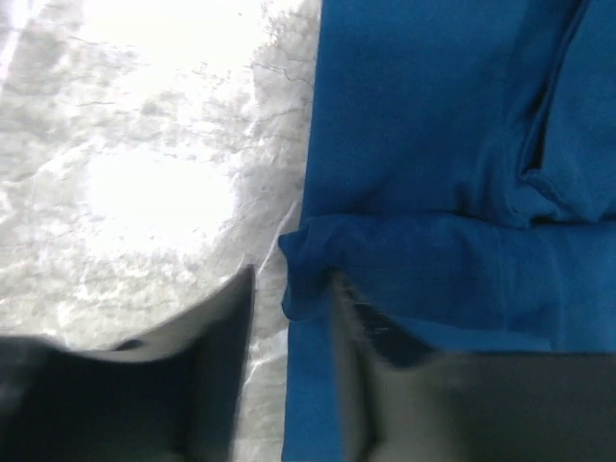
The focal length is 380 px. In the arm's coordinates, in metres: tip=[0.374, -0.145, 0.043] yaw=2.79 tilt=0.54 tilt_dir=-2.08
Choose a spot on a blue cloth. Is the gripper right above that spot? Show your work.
Blue cloth: at (460, 192)
Going straight down, the gripper lands at: (291, 278)
Offset right in the picture ≈ 0.067 m
Offset up in the picture ≈ 0.032 m
Picture right, in the arm's axes = (cos(yaw), sin(yaw)) = (cos(2.79), sin(2.79)) = (-0.939, 0.344)
Picture up, in the arm's axes = (-sin(yaw), cos(yaw)) = (-0.344, -0.939)
Move = offset right × picture right + offset up × picture up = 0.067 × (-0.939, 0.344) + 0.032 × (-0.344, -0.939) = (-0.074, -0.007) m
Target = tip + move = (0.374, -0.145) + (-0.074, -0.007) = (0.300, -0.152) m
Length of the move = √((-0.074)² + (-0.007)²) = 0.074 m
Lined up (within 0.02 m)? 0.074 ≥ 0.02, so no
